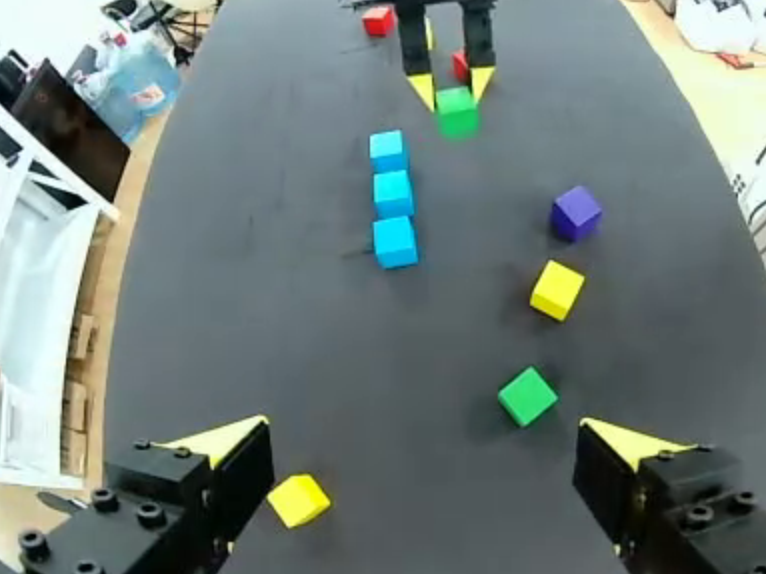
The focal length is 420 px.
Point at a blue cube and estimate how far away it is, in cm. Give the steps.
Pixel: (395, 233)
Opposite edges: (391, 218), (399, 267)
Size in the image = √((399 − 391)² + (267 − 218)²) = 50 px
Real size ≈ 4.1 cm
Distance = focal length × real size / size in the image = 420 × 4.1 / 50 = 34.4 cm
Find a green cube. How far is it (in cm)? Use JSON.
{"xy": [529, 397], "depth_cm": 27.7}
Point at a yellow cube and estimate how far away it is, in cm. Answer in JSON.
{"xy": [559, 283], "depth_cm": 30.5}
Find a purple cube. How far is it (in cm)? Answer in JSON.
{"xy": [577, 213], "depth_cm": 32.5}
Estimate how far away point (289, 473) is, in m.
0.305
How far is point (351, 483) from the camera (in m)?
0.297
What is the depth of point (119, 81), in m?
1.508
